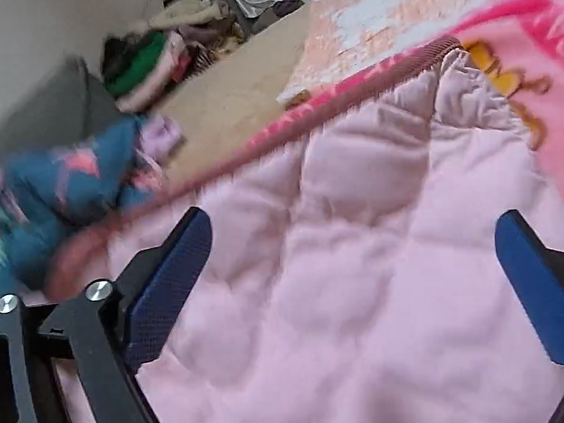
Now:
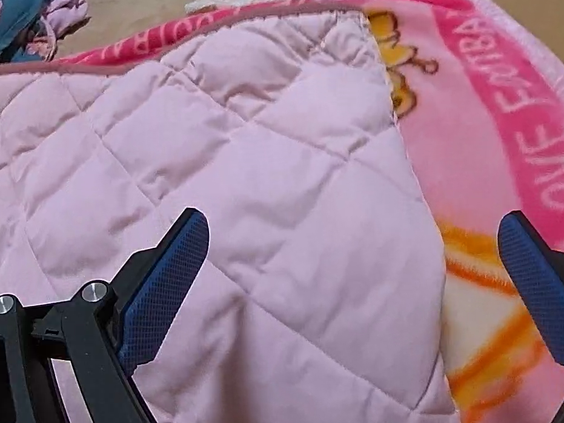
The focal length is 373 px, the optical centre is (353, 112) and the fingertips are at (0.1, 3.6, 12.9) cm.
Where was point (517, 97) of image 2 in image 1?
out of view
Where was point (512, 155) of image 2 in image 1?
out of view
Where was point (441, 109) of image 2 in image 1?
out of view
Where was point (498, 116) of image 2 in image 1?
out of view
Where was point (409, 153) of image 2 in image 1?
[557, 188]
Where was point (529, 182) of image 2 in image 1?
out of view
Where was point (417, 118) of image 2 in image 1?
[551, 147]
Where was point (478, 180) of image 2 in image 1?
out of view
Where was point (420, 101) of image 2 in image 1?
[547, 127]
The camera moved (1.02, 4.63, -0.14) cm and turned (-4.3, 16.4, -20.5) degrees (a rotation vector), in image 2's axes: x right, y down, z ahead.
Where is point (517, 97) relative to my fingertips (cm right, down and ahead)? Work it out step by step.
Same point in image 1: out of view, so can't triangulate
Estimated depth ≈ 33.6 cm
Right of the camera ≈ 15.9 cm
Down from the camera ≈ -1.4 cm
Offset = (right, down, depth) − fingertips = (15.9, -1.4, 33.6) − (0.1, 3.6, 12.9) = (15.8, -5.0, 20.7) cm
Between the fingers? no
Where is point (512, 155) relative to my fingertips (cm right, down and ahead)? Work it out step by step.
Same point in image 1: out of view, so can't triangulate
Estimated depth ≈ 28.4 cm
Right of the camera ≈ 13.1 cm
Down from the camera ≈ 3.5 cm
Offset = (right, down, depth) − fingertips = (13.1, 3.5, 28.4) − (0.1, 3.6, 12.9) = (13.0, -0.1, 15.5) cm
Between the fingers? no
